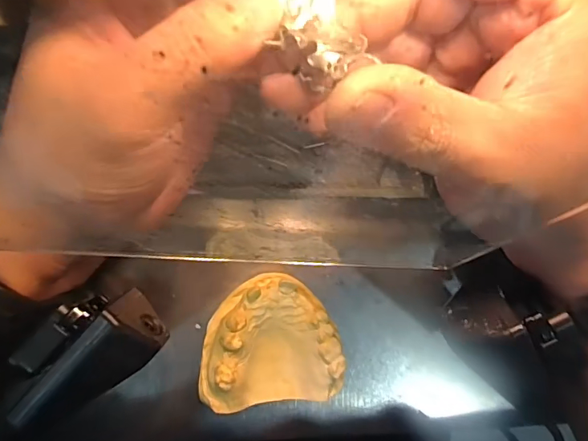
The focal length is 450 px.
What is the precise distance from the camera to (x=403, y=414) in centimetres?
26.1

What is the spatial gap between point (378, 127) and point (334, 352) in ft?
0.464

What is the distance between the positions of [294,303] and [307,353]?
0.028 metres

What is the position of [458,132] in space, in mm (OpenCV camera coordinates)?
(43, -23, 119)

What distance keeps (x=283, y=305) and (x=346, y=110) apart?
0.447 ft

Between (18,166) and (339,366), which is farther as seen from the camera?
(339,366)

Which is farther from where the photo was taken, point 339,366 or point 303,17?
point 339,366

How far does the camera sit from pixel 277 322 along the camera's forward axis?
0.229 m

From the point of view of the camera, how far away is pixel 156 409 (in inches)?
9.59

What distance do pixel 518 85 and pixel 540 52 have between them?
0.010m

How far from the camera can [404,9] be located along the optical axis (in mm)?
141

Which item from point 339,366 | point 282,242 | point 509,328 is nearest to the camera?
point 509,328

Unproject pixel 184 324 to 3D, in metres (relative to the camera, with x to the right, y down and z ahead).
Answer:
(-0.060, 0.057, 0.249)

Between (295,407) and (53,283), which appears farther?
(295,407)

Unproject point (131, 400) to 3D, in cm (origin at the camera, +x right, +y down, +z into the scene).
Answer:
(-8.6, 9.5, 23.9)

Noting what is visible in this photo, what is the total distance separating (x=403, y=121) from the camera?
0.113m

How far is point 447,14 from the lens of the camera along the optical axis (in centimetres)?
14.5

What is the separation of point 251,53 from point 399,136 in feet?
0.172

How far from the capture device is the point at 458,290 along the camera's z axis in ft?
0.658

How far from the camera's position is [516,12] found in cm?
13.1

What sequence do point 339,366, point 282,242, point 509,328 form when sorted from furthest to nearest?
point 282,242, point 339,366, point 509,328

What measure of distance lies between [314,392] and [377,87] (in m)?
0.172

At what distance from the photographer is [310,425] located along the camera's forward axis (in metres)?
0.257
